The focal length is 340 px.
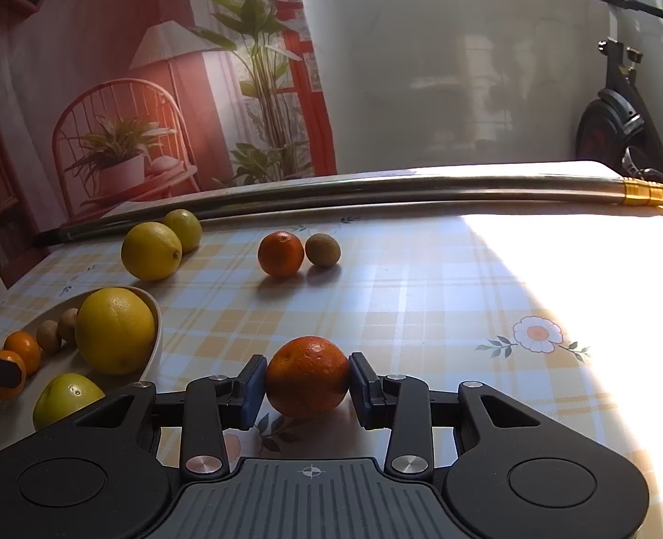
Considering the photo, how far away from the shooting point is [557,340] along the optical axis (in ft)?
0.54

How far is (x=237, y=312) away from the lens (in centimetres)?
24.5

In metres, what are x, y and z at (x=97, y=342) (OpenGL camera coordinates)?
(-0.136, -0.042, -0.168)

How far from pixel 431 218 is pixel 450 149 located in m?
1.16

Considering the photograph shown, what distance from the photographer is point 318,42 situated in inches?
46.12

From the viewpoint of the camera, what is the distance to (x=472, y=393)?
8.4 cm

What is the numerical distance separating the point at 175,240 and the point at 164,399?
0.24 m

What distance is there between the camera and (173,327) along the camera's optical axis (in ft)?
0.79

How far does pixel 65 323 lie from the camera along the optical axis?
222mm

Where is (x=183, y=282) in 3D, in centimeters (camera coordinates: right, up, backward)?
(-13.3, -1.1, -29.7)

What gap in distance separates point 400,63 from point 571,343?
4.316ft

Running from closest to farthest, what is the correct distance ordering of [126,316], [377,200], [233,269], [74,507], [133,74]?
[74,507]
[126,316]
[233,269]
[377,200]
[133,74]

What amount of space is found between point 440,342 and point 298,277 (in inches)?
4.92

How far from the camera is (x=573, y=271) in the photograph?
8.32 inches

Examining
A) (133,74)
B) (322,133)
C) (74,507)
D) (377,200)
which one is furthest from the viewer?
(322,133)

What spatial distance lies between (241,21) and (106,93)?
46.9 cm

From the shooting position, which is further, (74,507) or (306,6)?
(306,6)

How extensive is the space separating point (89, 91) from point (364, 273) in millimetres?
976

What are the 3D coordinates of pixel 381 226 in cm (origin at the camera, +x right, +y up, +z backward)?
(4.6, 3.9, -31.9)

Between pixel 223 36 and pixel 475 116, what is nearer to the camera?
pixel 223 36

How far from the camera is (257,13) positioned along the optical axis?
34.77 inches

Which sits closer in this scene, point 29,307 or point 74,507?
point 74,507

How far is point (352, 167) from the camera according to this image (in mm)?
1419
